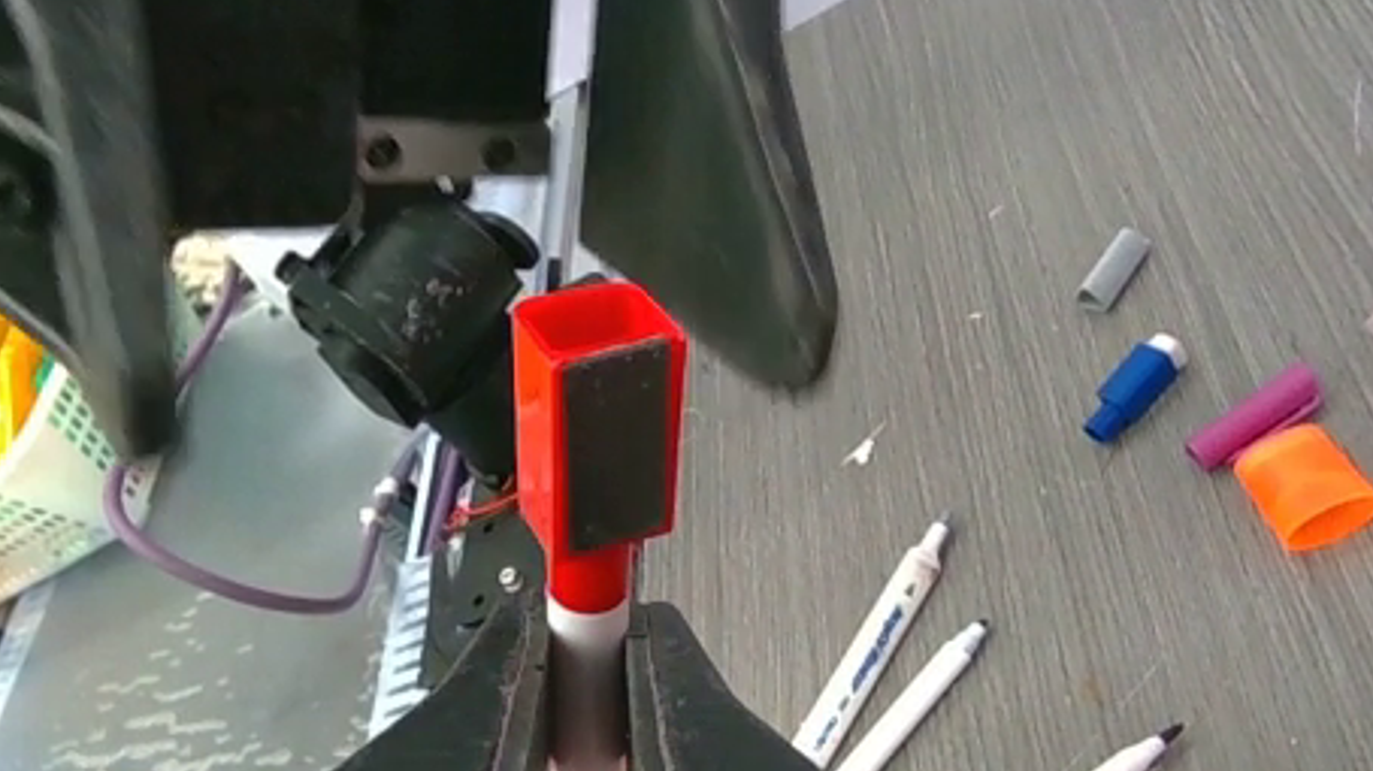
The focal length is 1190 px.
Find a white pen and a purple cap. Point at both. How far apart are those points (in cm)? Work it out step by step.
White pen: pixel (842, 699), depth ≈ 38.9 cm
Purple cap: pixel (1292, 397), depth ≈ 35.5 cm
Difference across the image ≈ 16.2 cm
Depth difference = 38.9 - 35.5 = 3.4 cm
Straight-line distance = sqrt(difference across the image^2 + depth difference^2) = sqrt(16.2^2 + 3.4^2) = 16.6 cm
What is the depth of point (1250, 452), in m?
0.348
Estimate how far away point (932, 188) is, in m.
0.518
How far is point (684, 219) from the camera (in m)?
0.161
